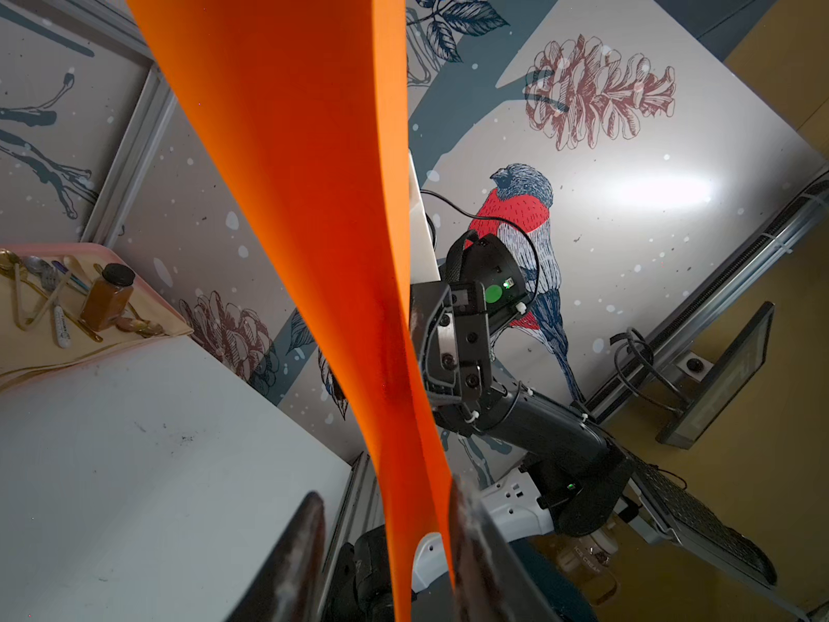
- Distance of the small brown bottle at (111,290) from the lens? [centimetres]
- ~57.0 cm
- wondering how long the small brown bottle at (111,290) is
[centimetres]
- ~11.6 cm
